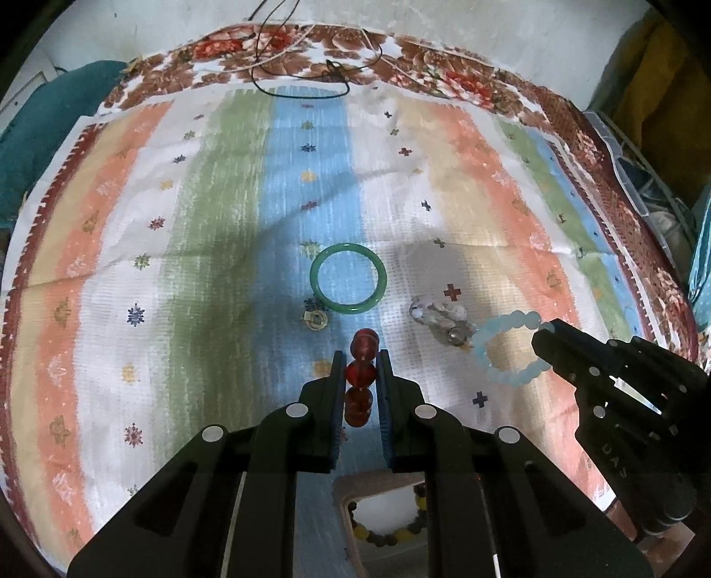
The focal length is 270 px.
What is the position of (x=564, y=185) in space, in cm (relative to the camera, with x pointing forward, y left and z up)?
(48.9, -49.7, 26.4)

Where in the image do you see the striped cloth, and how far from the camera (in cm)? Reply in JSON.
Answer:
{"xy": [200, 249], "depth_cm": 24.8}

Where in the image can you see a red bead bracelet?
(360, 376)

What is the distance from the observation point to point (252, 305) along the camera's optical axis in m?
0.24

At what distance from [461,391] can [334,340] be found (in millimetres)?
131

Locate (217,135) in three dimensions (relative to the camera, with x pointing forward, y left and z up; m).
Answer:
(0.322, 0.216, 0.239)

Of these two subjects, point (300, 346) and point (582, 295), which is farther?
point (582, 295)

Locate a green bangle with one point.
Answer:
(348,278)

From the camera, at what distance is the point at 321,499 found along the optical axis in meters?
0.18

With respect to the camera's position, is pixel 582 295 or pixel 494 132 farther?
pixel 494 132

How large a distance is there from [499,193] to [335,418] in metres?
0.43

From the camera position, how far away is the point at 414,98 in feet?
1.55

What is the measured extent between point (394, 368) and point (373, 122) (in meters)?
0.39

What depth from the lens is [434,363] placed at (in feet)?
0.81

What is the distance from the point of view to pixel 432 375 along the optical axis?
240 mm

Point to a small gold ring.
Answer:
(316, 319)

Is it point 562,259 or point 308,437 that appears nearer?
point 308,437

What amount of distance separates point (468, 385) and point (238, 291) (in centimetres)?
23.9

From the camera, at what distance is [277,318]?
0.24m

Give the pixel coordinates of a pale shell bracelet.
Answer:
(442, 318)

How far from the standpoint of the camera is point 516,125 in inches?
21.57

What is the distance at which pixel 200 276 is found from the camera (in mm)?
236

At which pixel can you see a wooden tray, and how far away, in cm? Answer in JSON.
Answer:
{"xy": [342, 503], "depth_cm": 13.1}
